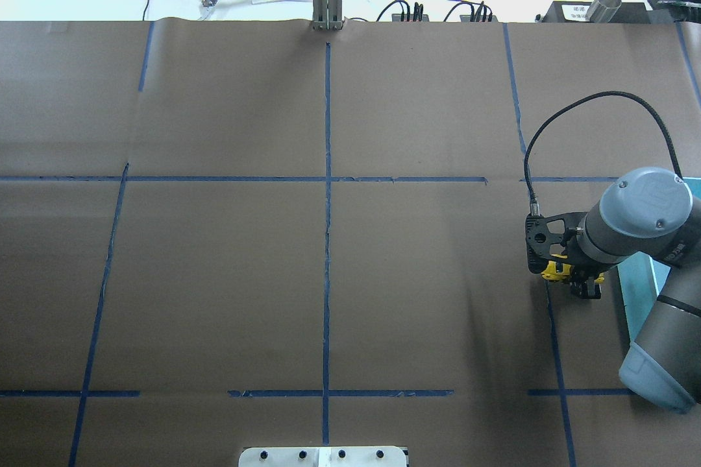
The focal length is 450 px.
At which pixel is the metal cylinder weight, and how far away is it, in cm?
(598, 11), 108.0 cm
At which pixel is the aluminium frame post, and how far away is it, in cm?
(328, 14), 99.1 cm
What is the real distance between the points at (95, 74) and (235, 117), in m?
0.33
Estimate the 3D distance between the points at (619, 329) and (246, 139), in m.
0.78
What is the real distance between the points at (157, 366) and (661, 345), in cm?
71.8
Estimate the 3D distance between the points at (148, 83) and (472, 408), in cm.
90.8
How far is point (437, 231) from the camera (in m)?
0.86
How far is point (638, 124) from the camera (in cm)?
94.5
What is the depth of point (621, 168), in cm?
90.9
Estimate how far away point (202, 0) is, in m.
1.19
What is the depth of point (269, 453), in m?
0.71
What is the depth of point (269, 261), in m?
0.84
